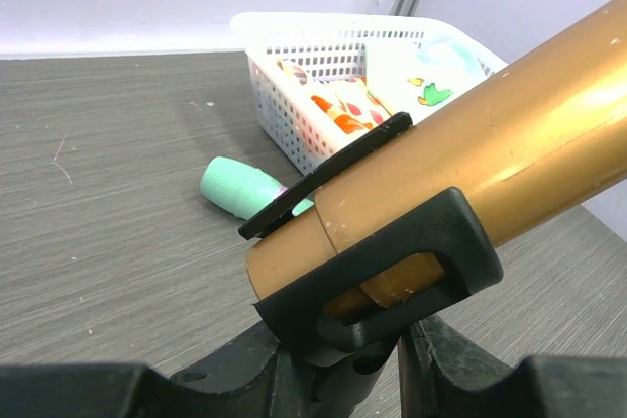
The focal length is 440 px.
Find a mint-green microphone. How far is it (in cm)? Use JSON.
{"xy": [238, 187], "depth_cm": 35.7}
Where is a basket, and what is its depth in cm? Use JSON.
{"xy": [316, 39], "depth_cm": 47.9}
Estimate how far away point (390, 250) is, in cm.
7.8
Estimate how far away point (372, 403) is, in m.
0.309
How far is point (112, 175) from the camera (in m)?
0.369
